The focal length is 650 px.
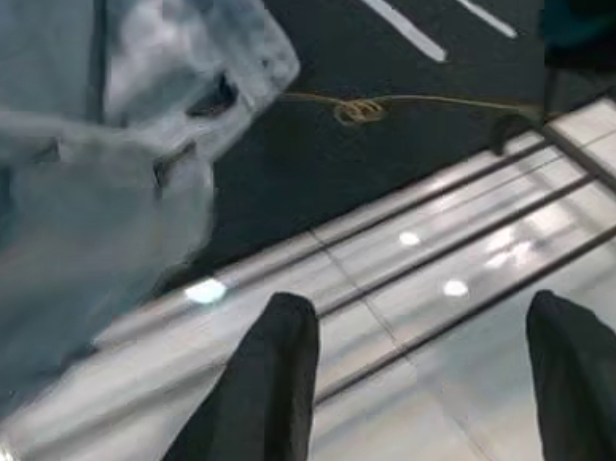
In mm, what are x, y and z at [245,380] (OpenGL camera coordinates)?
(-7, -18, -81)

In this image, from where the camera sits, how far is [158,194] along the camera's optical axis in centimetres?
36.9

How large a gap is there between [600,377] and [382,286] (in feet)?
3.077

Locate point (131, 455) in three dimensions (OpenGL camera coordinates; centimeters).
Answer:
(-22.5, -29.1, -86.3)

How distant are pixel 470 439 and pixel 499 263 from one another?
0.313 m

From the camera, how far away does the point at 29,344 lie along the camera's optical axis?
375mm

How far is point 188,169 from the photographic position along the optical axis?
36.9 cm

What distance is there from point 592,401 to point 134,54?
1.151 feet

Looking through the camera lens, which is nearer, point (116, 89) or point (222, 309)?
point (116, 89)

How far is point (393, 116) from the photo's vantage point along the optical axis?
1284 millimetres

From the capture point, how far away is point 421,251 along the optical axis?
3.474ft

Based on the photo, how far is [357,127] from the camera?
1268mm

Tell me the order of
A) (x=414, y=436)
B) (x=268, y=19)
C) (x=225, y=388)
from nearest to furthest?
(x=225, y=388), (x=268, y=19), (x=414, y=436)

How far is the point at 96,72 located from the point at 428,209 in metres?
0.810

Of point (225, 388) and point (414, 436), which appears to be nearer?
point (225, 388)

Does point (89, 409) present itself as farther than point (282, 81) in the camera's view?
Yes

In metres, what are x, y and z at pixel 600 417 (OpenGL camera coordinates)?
(0.033, -0.021, -0.071)

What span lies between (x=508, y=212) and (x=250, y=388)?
108.6 centimetres

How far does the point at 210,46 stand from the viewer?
367mm

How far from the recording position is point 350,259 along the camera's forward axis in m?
1.058

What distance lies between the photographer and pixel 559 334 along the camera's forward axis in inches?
3.40

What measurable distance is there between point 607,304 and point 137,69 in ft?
2.698

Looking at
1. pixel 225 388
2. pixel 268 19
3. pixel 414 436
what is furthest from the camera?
pixel 414 436
